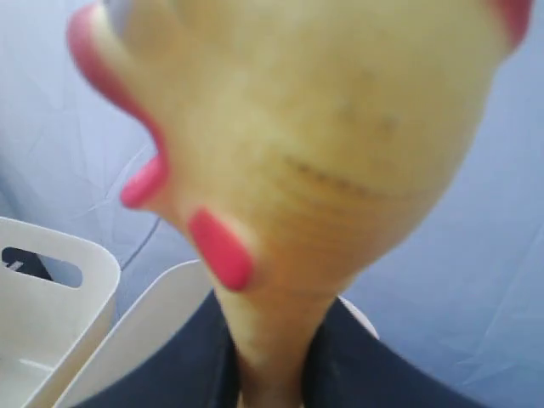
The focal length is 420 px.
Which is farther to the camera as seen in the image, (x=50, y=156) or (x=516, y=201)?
(x=50, y=156)

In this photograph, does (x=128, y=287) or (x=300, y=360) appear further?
(x=128, y=287)

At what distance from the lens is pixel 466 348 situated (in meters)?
0.517

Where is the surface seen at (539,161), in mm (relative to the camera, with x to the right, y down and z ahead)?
(259, -25, 408)

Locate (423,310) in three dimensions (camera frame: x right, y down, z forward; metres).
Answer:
(0.185, 0.150, 0.510)

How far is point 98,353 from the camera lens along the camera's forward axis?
0.837ft

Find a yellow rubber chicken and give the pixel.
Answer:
[306,128]

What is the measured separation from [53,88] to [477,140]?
492 millimetres

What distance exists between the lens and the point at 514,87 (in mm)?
388

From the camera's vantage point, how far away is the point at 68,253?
1.177 feet

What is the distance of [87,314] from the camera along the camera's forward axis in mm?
371

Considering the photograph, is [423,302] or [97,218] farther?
[97,218]

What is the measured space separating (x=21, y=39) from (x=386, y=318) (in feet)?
1.853

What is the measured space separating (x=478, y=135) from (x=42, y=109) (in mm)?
519

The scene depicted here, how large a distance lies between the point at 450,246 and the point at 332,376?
444 mm

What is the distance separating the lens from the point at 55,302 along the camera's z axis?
1.227ft

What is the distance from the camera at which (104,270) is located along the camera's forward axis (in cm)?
34.2

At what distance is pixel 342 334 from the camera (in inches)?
3.19
